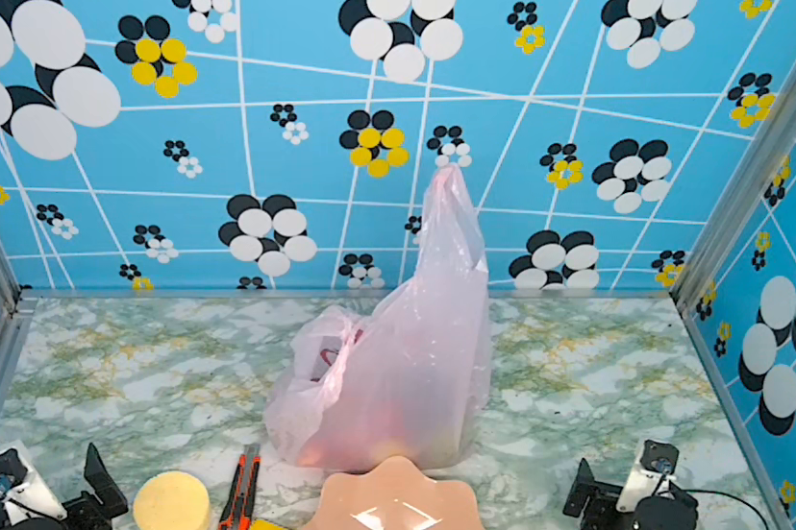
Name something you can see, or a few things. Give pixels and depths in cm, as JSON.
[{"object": "pink plastic bag", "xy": [398, 379], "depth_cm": 90.1}]
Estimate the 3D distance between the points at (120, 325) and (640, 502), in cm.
82.5
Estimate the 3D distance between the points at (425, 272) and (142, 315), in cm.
55.1
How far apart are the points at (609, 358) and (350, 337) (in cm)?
63.4
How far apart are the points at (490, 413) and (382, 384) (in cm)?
26.4
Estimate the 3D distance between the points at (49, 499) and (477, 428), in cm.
62.1
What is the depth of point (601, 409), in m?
1.08
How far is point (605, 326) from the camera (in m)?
1.19
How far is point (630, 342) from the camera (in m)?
1.16
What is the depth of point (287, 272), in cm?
124.3
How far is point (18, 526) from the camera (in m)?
0.63
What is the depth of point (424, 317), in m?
0.87
